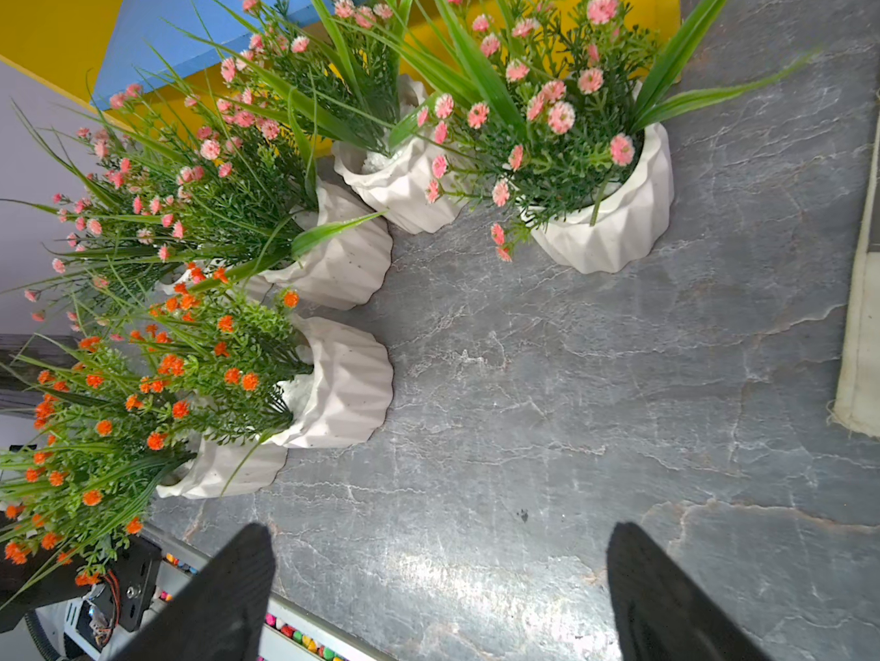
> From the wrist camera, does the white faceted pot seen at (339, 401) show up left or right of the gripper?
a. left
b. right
a.
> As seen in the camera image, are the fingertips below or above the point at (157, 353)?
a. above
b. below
b.
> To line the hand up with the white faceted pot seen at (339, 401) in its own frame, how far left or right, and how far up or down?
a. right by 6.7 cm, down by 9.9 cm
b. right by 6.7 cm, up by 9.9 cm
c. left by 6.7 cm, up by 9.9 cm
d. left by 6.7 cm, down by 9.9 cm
d.
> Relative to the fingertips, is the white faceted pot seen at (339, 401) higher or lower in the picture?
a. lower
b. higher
b.
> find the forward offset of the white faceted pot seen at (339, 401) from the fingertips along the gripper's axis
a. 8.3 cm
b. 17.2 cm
b.
